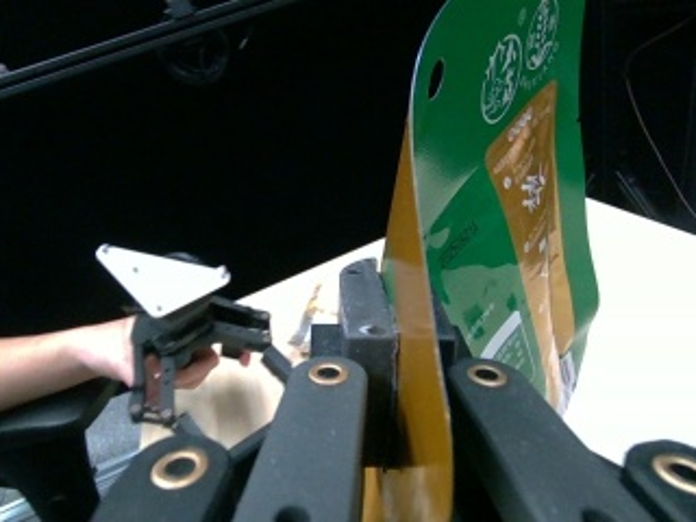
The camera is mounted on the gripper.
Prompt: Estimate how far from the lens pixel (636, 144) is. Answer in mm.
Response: 1350 millimeters

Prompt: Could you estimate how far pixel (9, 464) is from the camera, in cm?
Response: 47.9 centimeters

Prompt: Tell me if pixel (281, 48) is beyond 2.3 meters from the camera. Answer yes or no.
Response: No

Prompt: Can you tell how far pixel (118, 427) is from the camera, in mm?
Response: 1425 millimeters

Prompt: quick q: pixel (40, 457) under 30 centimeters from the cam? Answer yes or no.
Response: No

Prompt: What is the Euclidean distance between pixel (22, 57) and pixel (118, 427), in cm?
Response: 105.2 centimeters

